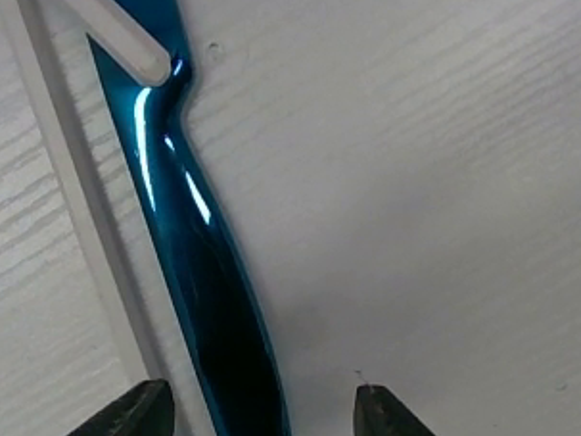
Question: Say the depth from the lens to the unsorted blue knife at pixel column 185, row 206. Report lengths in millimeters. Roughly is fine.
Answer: In this image, the depth of the unsorted blue knife at pixel column 185, row 206 is roughly 156 millimeters.

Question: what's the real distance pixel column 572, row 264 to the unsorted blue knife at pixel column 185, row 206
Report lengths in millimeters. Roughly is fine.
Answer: The Euclidean distance from pixel column 572, row 264 to the unsorted blue knife at pixel column 185, row 206 measures 82 millimeters.

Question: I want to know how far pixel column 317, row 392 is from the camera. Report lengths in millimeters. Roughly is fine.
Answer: In this image, the depth of pixel column 317, row 392 is roughly 162 millimeters.

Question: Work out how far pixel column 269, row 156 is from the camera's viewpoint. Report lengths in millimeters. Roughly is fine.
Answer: The camera sees pixel column 269, row 156 at a depth of 158 millimeters.

